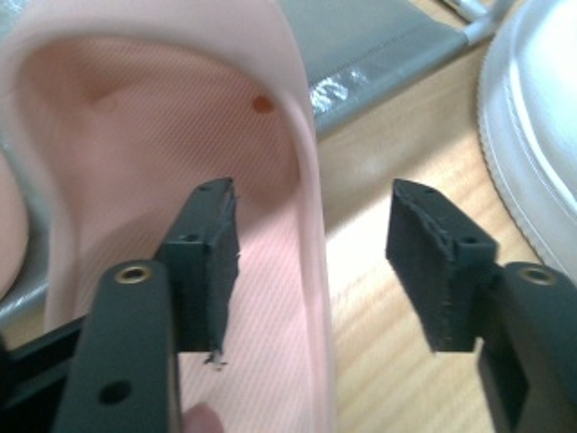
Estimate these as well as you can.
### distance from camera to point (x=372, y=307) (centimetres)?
15.9 cm

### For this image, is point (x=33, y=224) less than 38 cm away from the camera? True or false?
true

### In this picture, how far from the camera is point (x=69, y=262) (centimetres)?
14.0 cm

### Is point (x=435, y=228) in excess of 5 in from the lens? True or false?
false

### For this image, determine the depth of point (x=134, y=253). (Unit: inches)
5.7 in

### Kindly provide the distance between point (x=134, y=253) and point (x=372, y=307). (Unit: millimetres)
95 mm

